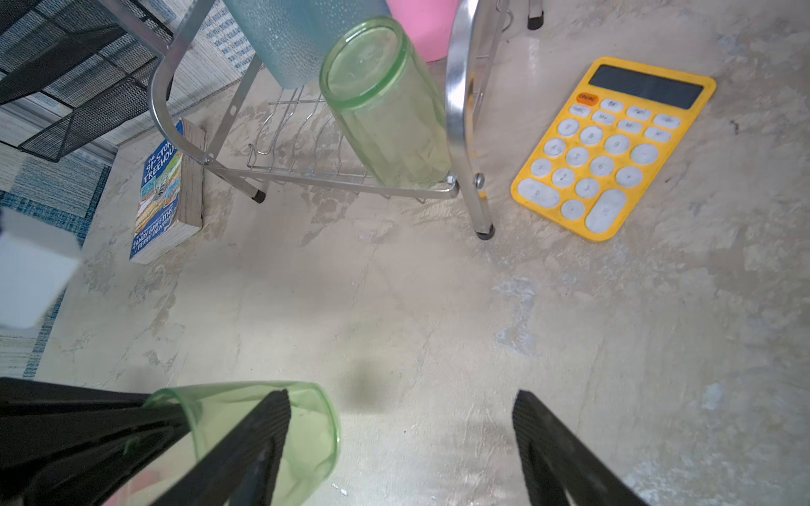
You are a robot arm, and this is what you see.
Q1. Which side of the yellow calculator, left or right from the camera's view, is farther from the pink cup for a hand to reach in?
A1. right

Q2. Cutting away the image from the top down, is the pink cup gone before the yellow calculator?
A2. yes

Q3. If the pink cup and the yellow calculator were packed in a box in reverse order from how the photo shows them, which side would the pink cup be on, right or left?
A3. right

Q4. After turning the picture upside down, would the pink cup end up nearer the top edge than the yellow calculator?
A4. no

